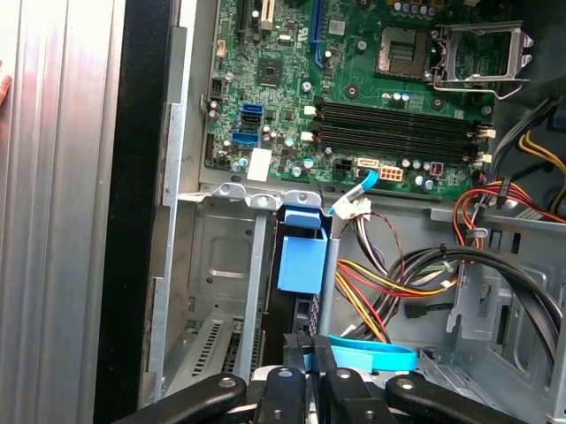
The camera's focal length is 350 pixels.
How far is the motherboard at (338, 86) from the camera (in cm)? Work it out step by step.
Actual size ≈ 24.7 cm
Opposite edges: (211, 74), (494, 101)
Size in pixels = √((494 - 211)² + (101 - 74)²) = 284 px
Depth = focal length × actual size / size in pixels = 350 × 24.7 / 284 = 30.4 cm
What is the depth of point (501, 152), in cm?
30.0
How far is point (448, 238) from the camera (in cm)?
32.9
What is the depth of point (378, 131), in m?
0.302
